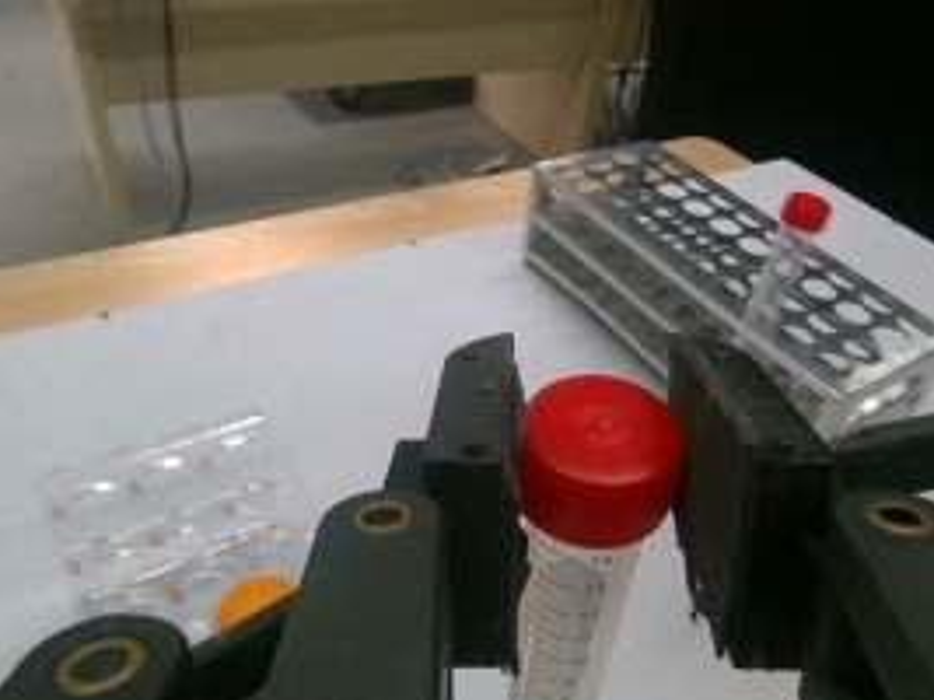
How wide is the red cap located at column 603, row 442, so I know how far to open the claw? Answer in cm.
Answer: 1.9
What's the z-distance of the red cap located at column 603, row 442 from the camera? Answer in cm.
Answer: 9.3
